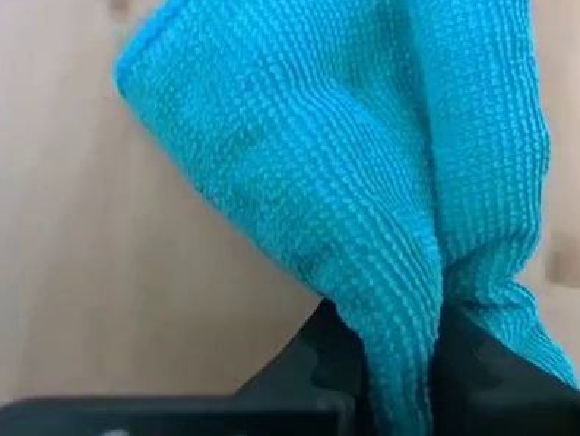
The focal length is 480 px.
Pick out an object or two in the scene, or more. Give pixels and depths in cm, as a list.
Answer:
- teal towel (355, 147): 8.7 cm

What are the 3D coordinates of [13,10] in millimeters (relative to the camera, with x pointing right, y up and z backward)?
(-49, 37, -91)

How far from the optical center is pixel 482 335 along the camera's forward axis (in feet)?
0.233

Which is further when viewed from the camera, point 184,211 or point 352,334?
point 184,211

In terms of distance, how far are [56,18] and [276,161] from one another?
4.9 cm

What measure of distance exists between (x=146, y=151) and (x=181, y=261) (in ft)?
0.072

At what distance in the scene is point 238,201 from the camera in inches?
3.55

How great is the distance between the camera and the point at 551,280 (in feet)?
0.329

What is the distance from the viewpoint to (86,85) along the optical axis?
9.3cm

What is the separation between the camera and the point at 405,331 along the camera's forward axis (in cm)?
7.6

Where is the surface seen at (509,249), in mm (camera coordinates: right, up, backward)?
(44, -6, -91)

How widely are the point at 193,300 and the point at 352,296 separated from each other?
33 millimetres

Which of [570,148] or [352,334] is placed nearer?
[352,334]

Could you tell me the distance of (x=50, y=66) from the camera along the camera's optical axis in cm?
9.2

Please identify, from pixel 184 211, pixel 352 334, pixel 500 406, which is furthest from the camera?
pixel 184 211

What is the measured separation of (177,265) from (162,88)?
0.034m

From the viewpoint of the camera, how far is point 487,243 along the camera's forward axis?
92mm

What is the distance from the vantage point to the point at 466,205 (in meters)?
0.091
